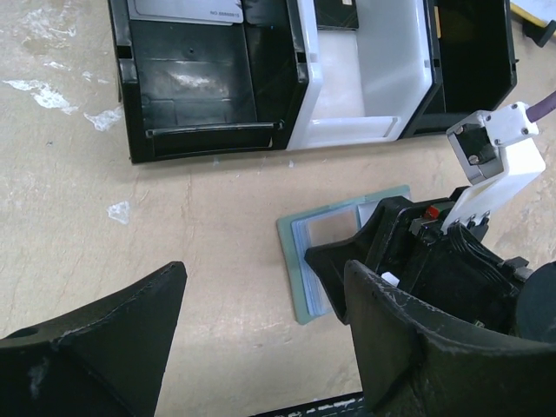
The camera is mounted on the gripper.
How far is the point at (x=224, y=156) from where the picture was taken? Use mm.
289 mm.
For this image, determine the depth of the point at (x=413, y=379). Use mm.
About 74 mm from the camera.
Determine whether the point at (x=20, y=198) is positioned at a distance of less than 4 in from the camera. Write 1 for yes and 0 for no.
0
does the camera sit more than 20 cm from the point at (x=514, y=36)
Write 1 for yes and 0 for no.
1
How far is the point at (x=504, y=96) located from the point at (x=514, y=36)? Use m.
0.183 m or so.
